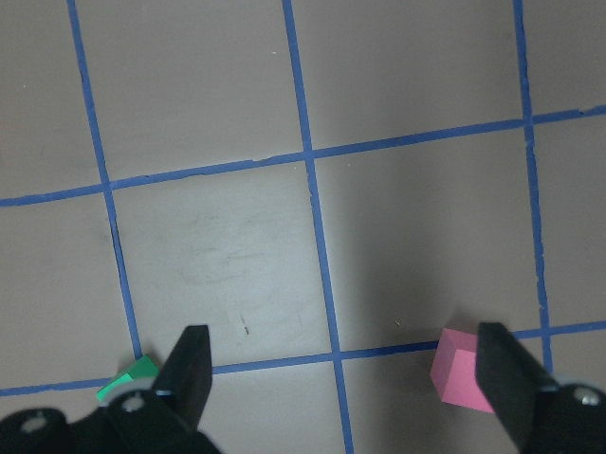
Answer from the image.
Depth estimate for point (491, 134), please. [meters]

about 0.477 meters

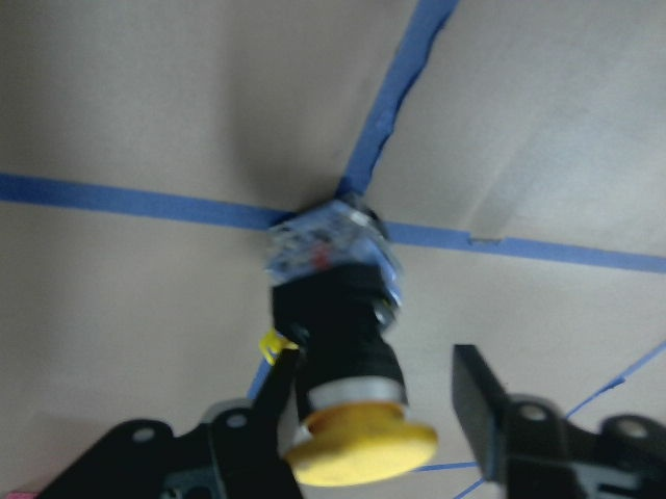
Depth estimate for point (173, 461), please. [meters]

about 0.099 meters

